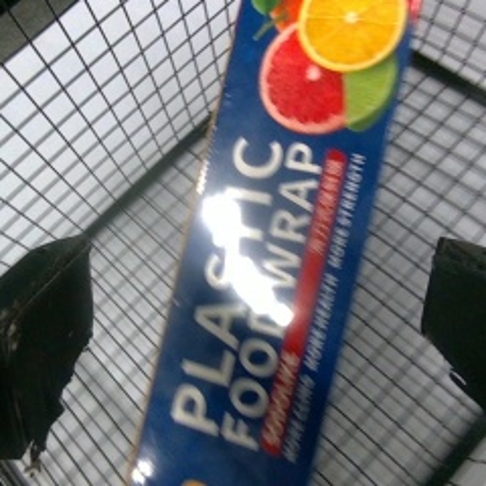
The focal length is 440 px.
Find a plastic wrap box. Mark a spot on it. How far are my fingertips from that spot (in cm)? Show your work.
Where the fingertips would meet: at (248, 268), depth ≈ 11.2 cm
Plastic wrap box: at (272, 264), depth ≈ 12.0 cm
Forward = object depth - fingertip depth = 12.0 - 11.2 = 0.8 cm
Right of the fingertips ≈ 0.7 cm
Down from the fingertips ≈ -0.1 cm
Distance = √(forward² + right² + down²) = √(0.8² + 0.7² + (-0.1)²) = 1.1 cm
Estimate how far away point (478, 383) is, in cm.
7.9
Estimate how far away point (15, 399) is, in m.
0.066
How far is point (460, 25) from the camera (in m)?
0.255
